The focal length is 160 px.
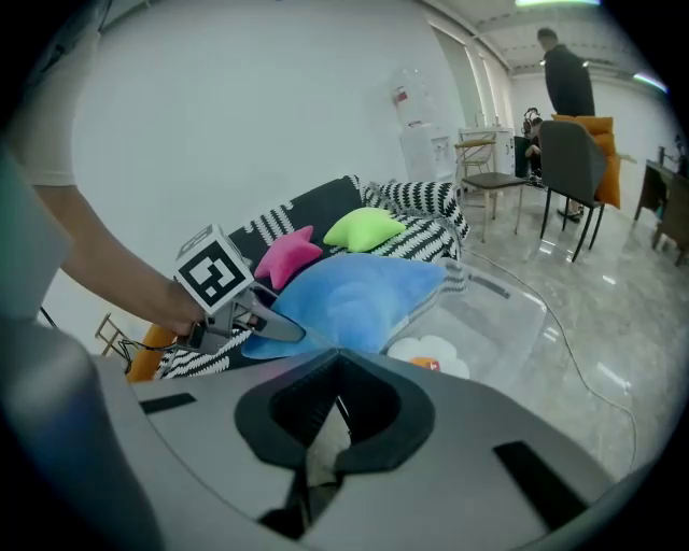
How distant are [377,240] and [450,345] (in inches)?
20.30

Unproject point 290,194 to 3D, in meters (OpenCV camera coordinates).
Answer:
(-0.331, -0.476, 0.934)

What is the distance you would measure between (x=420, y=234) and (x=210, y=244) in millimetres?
701

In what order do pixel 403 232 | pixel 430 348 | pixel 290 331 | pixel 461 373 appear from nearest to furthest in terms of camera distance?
pixel 290 331
pixel 461 373
pixel 430 348
pixel 403 232

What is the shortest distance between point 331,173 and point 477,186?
3.207 ft

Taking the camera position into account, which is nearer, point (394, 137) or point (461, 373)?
point (461, 373)

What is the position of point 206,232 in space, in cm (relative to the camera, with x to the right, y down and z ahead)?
(-15.3, -4.3, 15.0)

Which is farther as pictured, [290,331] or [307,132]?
[307,132]

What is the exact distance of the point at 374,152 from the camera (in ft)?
3.48

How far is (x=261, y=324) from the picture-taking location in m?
0.19

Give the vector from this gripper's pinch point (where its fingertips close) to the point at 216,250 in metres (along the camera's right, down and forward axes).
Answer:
(-0.122, -0.075, 0.036)

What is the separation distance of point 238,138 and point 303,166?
0.42m

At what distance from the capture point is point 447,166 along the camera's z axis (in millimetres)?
1067

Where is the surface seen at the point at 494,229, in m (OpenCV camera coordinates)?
(1.228, -0.340, 1.044)

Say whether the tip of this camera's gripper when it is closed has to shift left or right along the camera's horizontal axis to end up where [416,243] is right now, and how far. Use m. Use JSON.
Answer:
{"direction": "right", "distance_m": 0.295}

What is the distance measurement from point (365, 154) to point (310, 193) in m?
0.52

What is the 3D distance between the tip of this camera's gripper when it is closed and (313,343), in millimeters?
128

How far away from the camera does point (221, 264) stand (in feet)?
0.48

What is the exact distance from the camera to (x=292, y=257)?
2.293ft

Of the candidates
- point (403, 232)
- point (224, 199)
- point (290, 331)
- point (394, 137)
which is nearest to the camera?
point (290, 331)

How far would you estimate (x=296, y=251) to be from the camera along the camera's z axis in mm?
696

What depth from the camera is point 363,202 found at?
1043mm

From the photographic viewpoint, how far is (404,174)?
125.5 centimetres

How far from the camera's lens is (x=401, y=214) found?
82.3cm

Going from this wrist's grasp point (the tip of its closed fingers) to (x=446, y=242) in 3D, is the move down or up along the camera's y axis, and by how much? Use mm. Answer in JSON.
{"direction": "up", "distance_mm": 174}

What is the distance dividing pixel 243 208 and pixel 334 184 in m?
0.57

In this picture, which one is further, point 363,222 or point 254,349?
point 363,222
